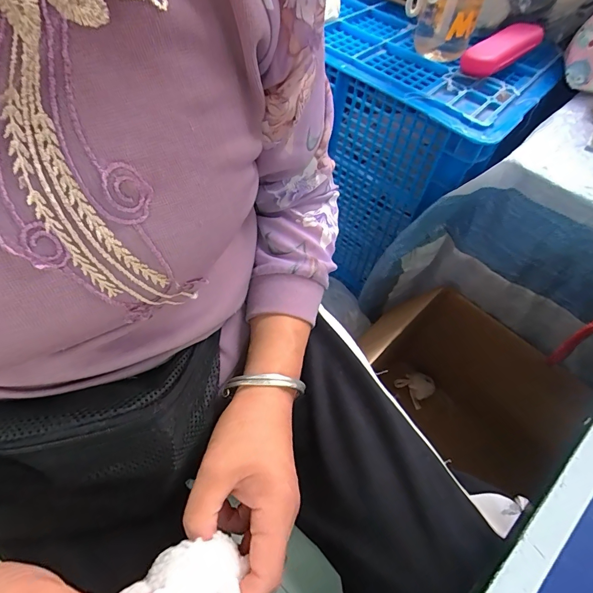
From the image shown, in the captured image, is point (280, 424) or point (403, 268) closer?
point (280, 424)

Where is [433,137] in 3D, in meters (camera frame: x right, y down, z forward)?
(0.183, -0.211, 0.493)

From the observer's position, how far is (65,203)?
0.581 feet

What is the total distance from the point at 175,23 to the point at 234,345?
246mm

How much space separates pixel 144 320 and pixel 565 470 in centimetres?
29.3

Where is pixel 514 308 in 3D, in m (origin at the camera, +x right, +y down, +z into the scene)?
(0.328, 0.018, 0.557)

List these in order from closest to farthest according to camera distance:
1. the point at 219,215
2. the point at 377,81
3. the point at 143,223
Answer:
the point at 143,223, the point at 219,215, the point at 377,81

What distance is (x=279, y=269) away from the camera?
33.1 centimetres

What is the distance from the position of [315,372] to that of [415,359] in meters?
0.499

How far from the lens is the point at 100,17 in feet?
0.483

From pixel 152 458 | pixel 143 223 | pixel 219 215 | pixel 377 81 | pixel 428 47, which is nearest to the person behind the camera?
pixel 143 223

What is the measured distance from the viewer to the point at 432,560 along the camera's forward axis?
0.806ft

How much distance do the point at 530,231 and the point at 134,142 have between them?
47.6 cm

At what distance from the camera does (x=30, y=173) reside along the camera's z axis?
165mm

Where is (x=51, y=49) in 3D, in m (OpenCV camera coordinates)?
(-0.097, -0.098, 0.147)

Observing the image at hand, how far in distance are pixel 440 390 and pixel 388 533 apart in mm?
572

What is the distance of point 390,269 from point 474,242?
126 millimetres

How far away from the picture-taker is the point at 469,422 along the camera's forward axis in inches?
29.24

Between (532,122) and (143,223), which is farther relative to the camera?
(532,122)

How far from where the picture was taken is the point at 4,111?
15.0cm

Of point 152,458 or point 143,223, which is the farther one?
point 152,458

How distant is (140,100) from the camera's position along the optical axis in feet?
0.580

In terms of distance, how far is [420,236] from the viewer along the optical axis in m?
0.560
